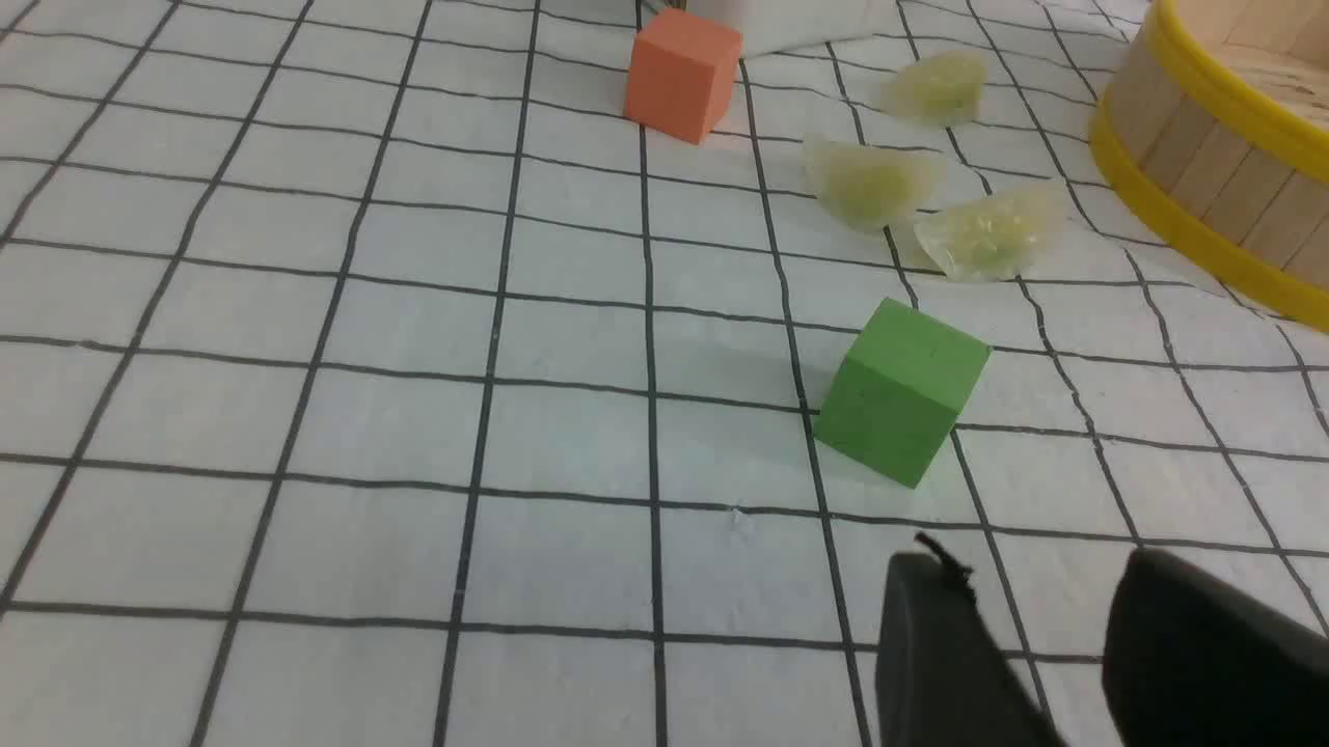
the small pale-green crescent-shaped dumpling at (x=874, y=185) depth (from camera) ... 0.36 m
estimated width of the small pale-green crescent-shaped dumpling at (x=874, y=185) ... 0.05 m
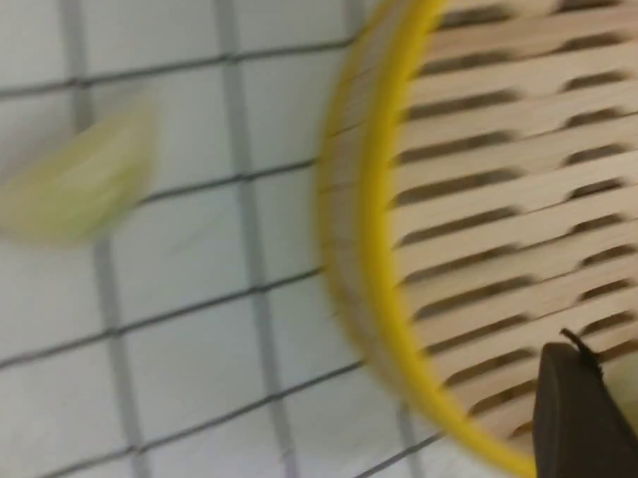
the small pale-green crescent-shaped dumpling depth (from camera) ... 0.22 m
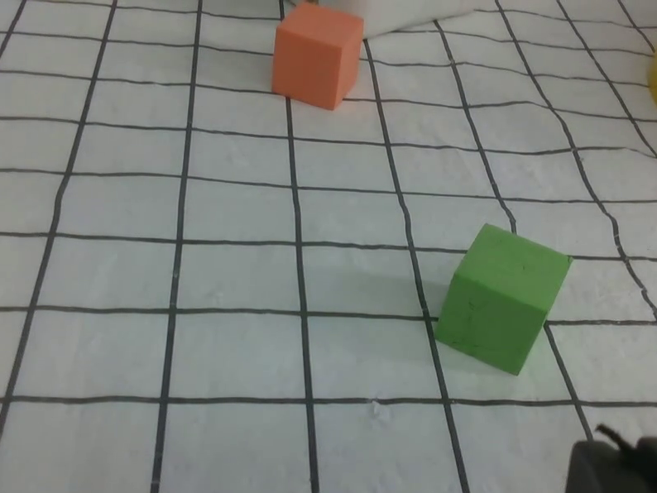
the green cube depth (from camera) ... 0.26 m
